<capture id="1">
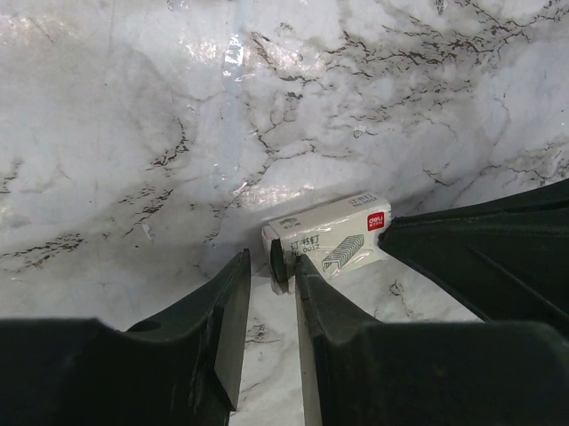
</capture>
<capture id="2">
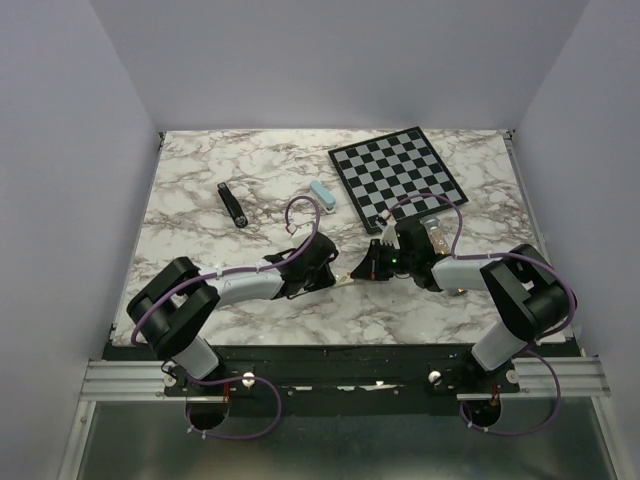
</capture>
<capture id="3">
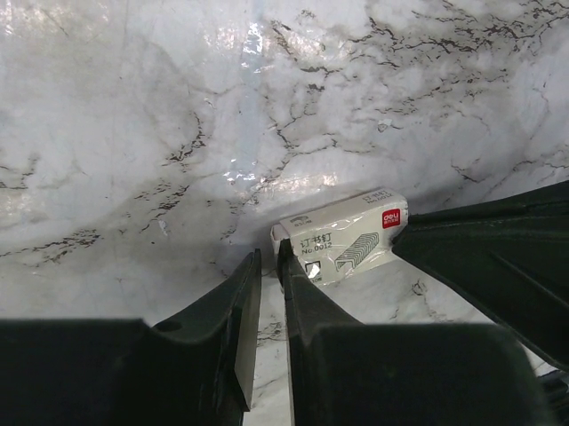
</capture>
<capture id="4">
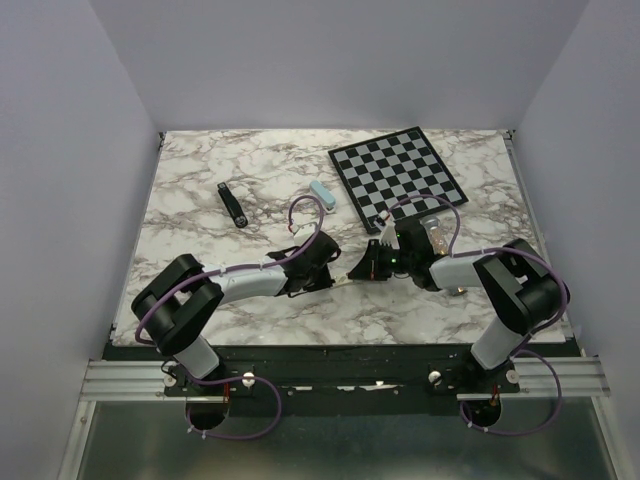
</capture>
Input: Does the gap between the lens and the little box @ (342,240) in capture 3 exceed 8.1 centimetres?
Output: Yep.
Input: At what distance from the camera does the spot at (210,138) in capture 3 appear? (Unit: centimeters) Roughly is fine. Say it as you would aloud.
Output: Thirteen centimetres.
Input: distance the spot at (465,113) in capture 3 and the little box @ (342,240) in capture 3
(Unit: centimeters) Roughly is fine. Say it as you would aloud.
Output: Nine centimetres.
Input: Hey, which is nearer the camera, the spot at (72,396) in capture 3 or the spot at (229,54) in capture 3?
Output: The spot at (72,396) in capture 3.
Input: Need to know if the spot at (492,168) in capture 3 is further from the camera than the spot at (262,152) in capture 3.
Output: Yep.
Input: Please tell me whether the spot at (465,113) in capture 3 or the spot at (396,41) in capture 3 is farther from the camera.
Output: The spot at (465,113) in capture 3.
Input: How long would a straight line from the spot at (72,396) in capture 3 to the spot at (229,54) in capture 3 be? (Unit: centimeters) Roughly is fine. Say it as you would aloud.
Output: Eleven centimetres.
